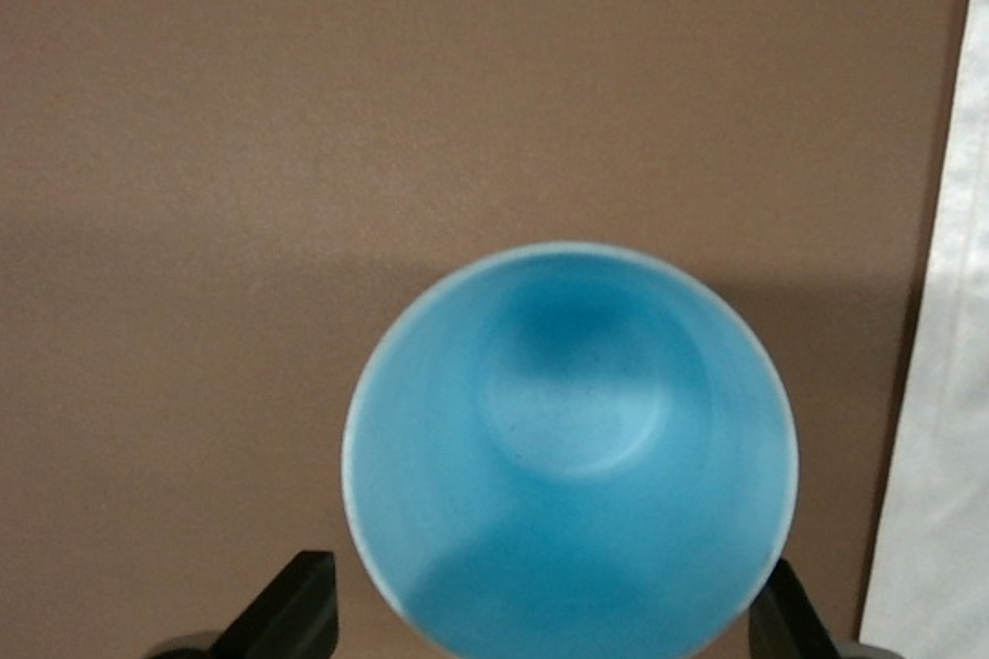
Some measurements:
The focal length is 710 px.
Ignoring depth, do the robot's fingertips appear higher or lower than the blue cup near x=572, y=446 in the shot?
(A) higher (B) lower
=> (B) lower
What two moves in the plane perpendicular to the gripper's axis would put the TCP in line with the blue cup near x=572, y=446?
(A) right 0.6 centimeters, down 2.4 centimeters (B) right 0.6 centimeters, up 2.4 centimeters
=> (B) right 0.6 centimeters, up 2.4 centimeters
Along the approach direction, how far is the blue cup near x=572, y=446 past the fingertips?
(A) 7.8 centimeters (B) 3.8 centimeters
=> (B) 3.8 centimeters
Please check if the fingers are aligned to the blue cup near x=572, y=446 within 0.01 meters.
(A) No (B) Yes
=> (A) No
